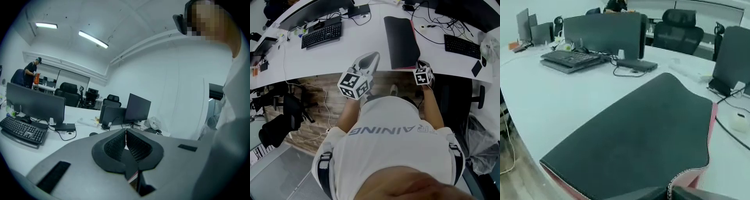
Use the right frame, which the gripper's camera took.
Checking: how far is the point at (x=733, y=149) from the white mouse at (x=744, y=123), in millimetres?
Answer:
approx 85 millimetres
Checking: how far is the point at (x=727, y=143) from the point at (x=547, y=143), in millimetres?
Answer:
approx 368 millimetres
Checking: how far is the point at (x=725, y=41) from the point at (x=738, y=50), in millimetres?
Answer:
approx 58 millimetres
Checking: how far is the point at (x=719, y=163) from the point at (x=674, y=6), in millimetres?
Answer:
approx 4158 millimetres
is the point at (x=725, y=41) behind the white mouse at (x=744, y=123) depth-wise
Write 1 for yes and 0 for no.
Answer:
1
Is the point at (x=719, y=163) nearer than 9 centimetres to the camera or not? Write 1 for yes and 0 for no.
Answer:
0
